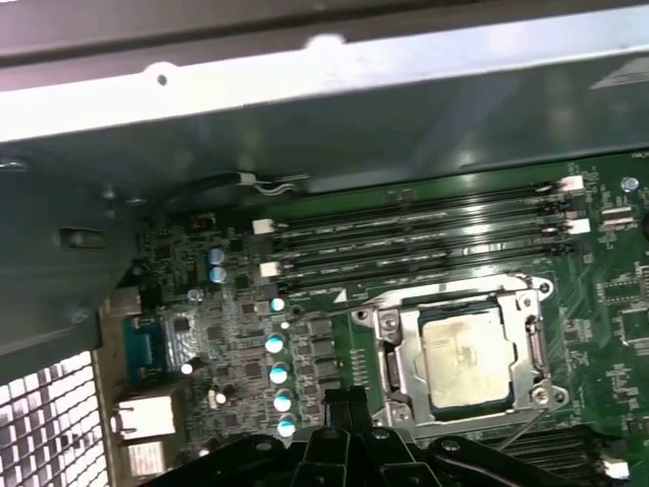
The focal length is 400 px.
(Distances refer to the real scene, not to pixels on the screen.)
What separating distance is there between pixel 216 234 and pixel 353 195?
0.072 meters

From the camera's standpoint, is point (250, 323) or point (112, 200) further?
point (250, 323)

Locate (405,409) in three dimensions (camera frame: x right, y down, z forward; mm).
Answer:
(41, 80, 198)

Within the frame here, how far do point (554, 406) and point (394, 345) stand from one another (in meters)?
0.088

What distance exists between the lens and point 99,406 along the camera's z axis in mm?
167

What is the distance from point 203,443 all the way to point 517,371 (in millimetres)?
160

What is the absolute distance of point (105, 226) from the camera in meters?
0.139

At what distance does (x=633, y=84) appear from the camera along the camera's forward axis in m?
0.105

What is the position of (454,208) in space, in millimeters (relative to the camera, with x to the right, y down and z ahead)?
(67, -20, 203)

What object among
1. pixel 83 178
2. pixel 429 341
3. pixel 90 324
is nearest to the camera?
pixel 83 178

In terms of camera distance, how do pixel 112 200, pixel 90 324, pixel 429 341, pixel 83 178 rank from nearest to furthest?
pixel 83 178 < pixel 112 200 < pixel 90 324 < pixel 429 341

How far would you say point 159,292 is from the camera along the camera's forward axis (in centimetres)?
20.3

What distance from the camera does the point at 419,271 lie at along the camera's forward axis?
20.3 cm

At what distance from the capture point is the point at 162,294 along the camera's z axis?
204 millimetres

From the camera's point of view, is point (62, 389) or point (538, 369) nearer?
point (62, 389)

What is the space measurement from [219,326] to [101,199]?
0.091 m

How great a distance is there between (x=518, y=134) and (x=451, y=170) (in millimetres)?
55

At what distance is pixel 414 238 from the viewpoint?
203 millimetres

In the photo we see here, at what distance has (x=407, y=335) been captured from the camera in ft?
0.643

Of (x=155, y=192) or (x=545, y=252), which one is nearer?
(x=155, y=192)

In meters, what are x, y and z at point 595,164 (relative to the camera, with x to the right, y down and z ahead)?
(0.141, -0.043, 0.205)

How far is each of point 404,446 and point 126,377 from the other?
0.141 metres

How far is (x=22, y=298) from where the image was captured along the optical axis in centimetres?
10.6
